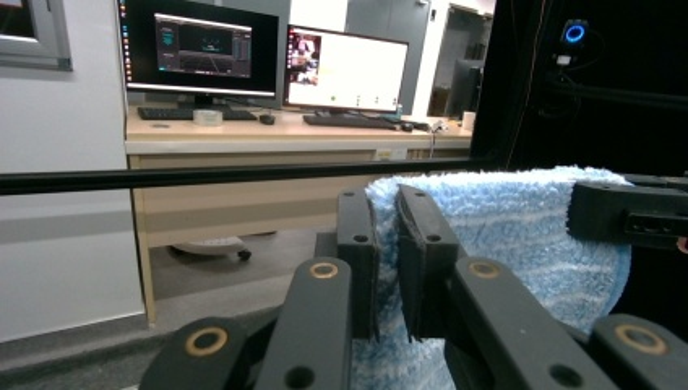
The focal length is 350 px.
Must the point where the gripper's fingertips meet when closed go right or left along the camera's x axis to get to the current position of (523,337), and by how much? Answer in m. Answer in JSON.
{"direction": "right", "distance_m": 0.016}

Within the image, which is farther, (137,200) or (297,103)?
(297,103)

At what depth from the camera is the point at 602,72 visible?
1.273 metres

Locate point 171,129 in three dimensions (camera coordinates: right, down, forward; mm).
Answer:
(-572, -217, 1166)

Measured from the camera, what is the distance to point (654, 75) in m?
1.140

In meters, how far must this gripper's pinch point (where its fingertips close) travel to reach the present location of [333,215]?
1.478

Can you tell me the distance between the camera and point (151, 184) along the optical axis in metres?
0.857

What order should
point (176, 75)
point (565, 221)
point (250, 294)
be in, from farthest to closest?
point (250, 294) > point (176, 75) > point (565, 221)

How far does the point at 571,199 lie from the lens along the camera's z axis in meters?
0.150

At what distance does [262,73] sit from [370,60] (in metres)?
0.531

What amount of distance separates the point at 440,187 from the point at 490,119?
1.443 metres

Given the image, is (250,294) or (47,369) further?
(250,294)

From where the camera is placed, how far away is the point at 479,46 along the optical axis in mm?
5444

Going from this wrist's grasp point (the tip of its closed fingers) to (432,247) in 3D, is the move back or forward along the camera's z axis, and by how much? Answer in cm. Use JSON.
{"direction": "back", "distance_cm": 3.7}

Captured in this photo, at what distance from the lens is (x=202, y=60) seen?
1.443m

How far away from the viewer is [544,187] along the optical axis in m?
0.140

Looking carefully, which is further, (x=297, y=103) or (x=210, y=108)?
(x=297, y=103)

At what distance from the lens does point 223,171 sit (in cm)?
93.4

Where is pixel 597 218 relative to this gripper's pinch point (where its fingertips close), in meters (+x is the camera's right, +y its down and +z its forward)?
(0.094, 0.003, 0.030)

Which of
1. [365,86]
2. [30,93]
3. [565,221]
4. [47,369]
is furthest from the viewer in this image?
[365,86]

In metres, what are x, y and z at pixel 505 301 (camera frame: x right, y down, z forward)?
(0.028, 0.019, 0.061)

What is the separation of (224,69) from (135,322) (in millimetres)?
1059

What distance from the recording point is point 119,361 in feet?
3.770

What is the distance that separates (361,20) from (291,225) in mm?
3760

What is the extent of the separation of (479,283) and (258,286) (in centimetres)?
166.1

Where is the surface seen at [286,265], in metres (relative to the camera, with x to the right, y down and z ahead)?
(-0.290, 0.366, 1.808)

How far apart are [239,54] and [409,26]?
396.3 centimetres
